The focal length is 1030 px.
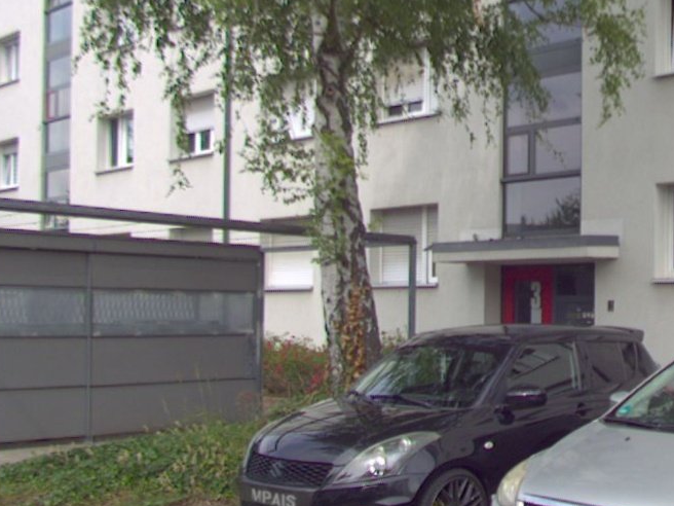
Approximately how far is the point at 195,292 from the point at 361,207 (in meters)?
4.58

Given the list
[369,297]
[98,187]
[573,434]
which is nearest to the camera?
[573,434]

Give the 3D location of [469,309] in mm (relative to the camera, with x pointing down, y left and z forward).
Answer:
(854, -2078, 16137)

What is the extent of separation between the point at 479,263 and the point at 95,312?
548 cm

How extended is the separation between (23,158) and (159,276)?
17.8 m

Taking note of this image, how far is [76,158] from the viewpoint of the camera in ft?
89.0

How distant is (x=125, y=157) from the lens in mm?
25949

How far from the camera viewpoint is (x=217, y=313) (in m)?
13.4

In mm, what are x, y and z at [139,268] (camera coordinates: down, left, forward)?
(193, 2224, 12811)

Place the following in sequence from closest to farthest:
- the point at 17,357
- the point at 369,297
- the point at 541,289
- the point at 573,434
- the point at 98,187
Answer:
the point at 573,434 < the point at 369,297 < the point at 17,357 < the point at 541,289 < the point at 98,187

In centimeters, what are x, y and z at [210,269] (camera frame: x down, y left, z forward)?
(21, 150, 1336)

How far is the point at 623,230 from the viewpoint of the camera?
13.8 meters

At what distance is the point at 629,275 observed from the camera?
1364 cm

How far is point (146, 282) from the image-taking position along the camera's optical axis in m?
12.8

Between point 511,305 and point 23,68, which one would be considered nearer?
point 511,305

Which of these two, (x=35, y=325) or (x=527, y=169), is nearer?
(x=35, y=325)

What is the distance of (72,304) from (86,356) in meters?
0.58

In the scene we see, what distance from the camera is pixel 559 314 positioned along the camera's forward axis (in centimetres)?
1514

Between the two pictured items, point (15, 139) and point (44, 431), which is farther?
point (15, 139)

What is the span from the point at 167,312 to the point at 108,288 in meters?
0.76

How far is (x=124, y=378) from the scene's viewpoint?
1264 centimetres

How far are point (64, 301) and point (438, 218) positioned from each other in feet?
21.6

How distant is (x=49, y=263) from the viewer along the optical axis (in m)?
12.2
